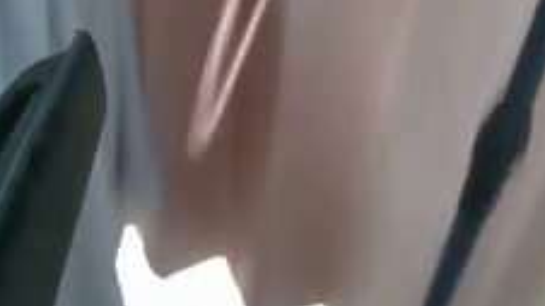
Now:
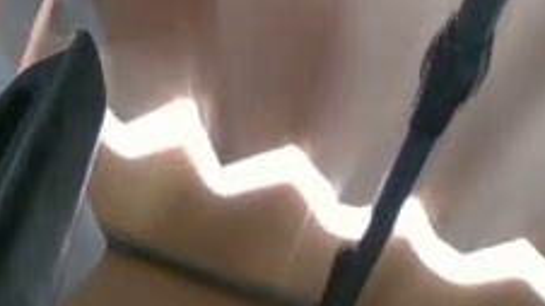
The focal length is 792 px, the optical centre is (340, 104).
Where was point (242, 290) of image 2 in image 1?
out of view
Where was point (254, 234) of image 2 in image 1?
out of view
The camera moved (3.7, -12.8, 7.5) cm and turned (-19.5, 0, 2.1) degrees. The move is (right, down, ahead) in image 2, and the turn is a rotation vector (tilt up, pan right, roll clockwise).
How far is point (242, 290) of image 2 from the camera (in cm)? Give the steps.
Same point in image 1: out of view, so can't triangulate
Depth by eye ≈ 106.1 cm
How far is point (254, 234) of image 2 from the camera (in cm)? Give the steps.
Same point in image 1: out of view, so can't triangulate
Depth by eye ≈ 109.6 cm
